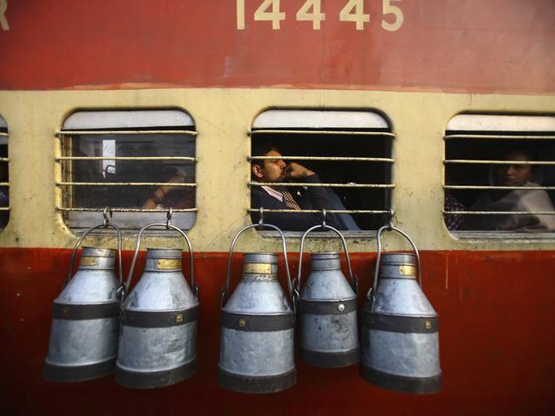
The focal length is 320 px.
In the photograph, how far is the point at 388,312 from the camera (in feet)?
5.06

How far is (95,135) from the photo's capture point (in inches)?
72.4

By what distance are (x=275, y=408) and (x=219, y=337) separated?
514 mm

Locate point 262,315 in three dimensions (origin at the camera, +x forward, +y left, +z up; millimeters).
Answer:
(1457, 70, -484)

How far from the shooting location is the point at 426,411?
1.82m

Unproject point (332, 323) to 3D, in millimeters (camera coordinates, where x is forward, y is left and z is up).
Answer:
(1530, -260, -548)

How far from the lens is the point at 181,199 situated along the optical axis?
72.2 inches

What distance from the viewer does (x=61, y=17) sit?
1771mm

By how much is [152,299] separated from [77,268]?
539 millimetres

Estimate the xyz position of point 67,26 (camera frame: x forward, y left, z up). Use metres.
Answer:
(1.77, 1.16, 1.00)

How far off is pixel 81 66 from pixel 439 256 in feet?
7.35

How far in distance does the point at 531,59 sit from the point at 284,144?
1771mm

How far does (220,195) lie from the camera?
1760mm

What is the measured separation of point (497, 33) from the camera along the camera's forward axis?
181 centimetres

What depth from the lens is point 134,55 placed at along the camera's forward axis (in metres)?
1.77

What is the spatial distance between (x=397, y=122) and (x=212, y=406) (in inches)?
73.9

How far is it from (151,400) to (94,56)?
1.93 m

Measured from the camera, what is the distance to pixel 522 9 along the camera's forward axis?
1811mm
